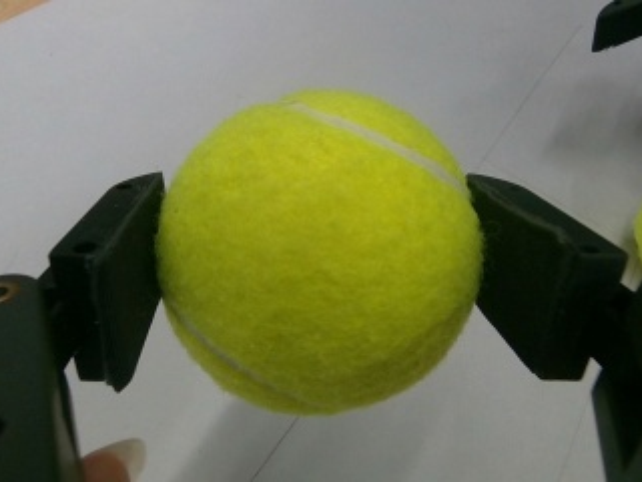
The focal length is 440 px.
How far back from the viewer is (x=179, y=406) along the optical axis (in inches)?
6.47

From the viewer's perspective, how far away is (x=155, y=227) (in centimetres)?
9.6

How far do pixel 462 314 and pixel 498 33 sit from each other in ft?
1.070

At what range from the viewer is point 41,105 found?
23.4 centimetres

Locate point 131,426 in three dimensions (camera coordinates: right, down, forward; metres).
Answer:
(-0.071, 0.070, 0.158)

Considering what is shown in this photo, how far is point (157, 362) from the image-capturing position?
17.1 centimetres

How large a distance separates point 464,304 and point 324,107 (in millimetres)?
48

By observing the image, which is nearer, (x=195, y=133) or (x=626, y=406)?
(x=626, y=406)

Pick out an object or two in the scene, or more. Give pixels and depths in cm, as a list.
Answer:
- yellow tennis ball (315, 252): 7.6 cm

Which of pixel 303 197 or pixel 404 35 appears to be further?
pixel 404 35

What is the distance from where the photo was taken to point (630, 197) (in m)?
0.264

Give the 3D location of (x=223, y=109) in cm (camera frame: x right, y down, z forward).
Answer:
(-5.8, -7.8, 25.3)

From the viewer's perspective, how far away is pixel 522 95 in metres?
0.305

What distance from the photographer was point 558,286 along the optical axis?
0.269 ft

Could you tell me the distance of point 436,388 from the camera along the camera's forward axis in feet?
0.609

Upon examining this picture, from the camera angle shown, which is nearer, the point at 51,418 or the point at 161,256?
the point at 51,418

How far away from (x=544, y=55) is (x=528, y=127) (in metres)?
0.090

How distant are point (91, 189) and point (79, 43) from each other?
0.124 m
